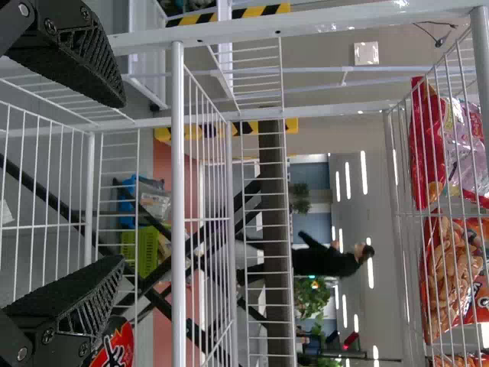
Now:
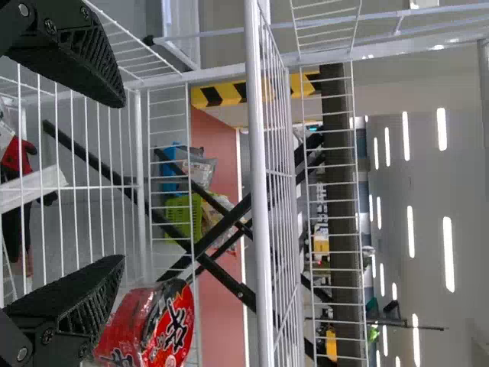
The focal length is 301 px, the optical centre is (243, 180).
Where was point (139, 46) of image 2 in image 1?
hidden
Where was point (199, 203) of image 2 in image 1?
[155, 236]
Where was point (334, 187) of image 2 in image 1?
[269, 229]
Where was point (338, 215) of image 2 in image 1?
[271, 255]
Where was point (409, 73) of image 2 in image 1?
[356, 119]
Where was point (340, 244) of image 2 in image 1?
[273, 281]
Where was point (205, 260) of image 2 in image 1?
[153, 295]
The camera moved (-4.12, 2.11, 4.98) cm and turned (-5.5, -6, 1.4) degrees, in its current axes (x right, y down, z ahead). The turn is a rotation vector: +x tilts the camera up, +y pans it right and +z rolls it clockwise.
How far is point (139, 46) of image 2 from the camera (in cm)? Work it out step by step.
Same point in image 1: hidden, so can't triangulate
Depth by eye ≈ 117.1 cm
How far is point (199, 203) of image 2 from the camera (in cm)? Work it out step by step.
Same point in image 1: (155, 236)
Lens distortion: small
Without the rotation = (155, 236) rotated by (5.5, 6, -1.4) degrees = (190, 207)
Shift in x = 190 - 199 = -9 px, too small to triangulate
Depth by eye ≈ 121.0 cm
